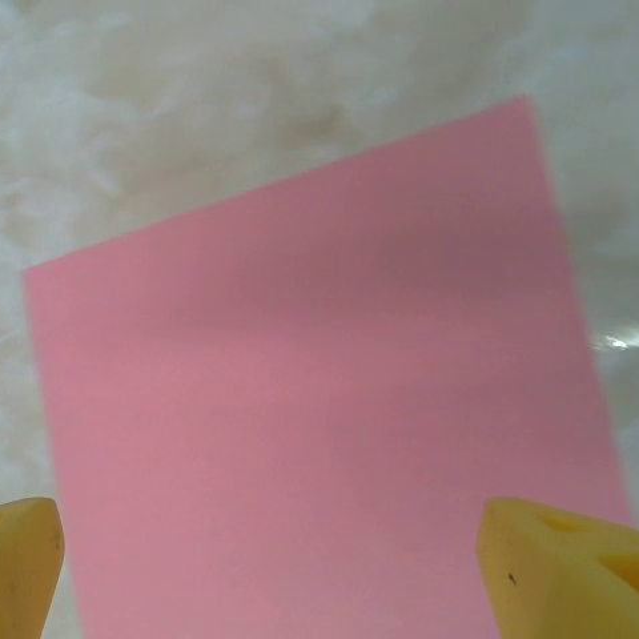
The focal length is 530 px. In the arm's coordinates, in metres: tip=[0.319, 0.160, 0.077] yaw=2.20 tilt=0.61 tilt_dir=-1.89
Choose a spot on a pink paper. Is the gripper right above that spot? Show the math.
Pink paper: at (298, 373)
Going straight down, the gripper lands at: (355, 450)
Error right in the image: about -0.018 m
Error up in the image: about 0.023 m
Image right, in the arm's axes = (cos(yaw), sin(yaw)) = (cos(2.20), sin(2.20)) = (-0.589, 0.808)
Image up, in the arm's axes = (-sin(yaw), cos(yaw)) = (-0.808, -0.589)
Move = error right * image right + error up * image up = -0.018 * (-0.589, 0.808) + 0.023 * (-0.808, -0.589) = (-0.008, -0.028) m
New position = tip + move = (0.319, 0.160) + (-0.008, -0.028) = (0.311, 0.132) m
Distance to move = sqrt((-0.008)^2 + (-0.028)^2) = 0.029 m
Lined up (within 0.02 m)? 0.029 >= 0.02, so no
